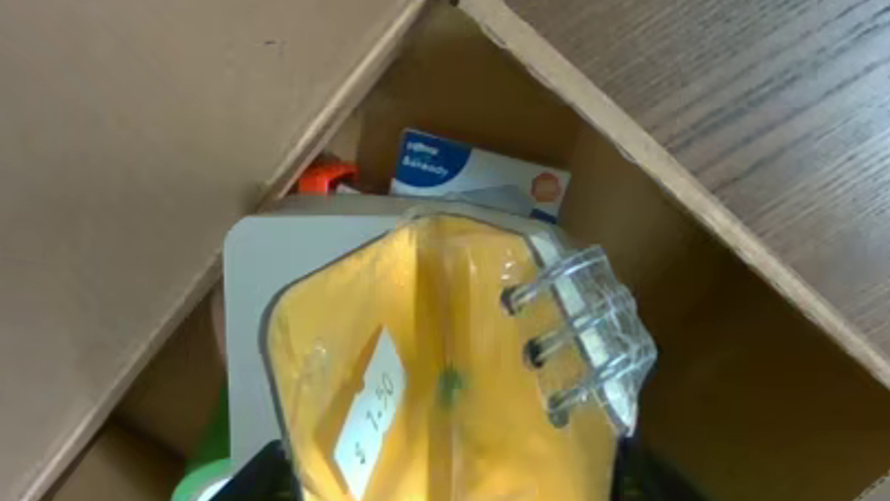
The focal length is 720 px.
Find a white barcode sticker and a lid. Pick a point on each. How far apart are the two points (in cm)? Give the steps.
White barcode sticker: pixel (385, 379), depth: about 8.8 cm
Lid: pixel (82, 9), depth: about 12.9 cm
Offset in the image plane: about 8.3 cm
Depth offset = 12.9 - 8.8 = 4.1 cm
Distance = sqrt(offset in the image plane^2 + depth offset^2) = sqrt(8.3^2 + 4.1^2) = 9.3 cm
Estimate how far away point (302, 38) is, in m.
0.12
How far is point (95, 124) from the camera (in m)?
0.13
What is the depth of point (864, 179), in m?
0.23
